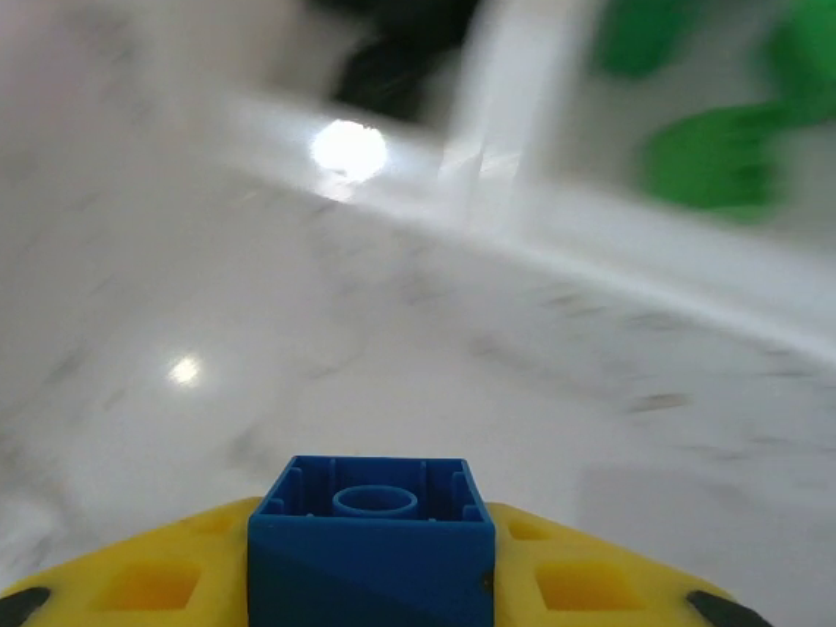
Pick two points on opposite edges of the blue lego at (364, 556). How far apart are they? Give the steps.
Real size: about 3.2 cm
Endpoints: (248, 556), (495, 556)
Apparent size = 495 - 248 = 247 px
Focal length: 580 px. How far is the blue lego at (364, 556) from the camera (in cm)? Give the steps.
Depth = focal length * real size / apparent size = 580 * 3.2 / 247 = 7.5 cm
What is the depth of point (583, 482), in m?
0.190
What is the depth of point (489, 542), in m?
0.073
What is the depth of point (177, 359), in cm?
22.7
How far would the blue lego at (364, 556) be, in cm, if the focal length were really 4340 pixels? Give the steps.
Depth = focal length * real size / apparent size = 4340 * 3.2 / 247 = 56.2 cm
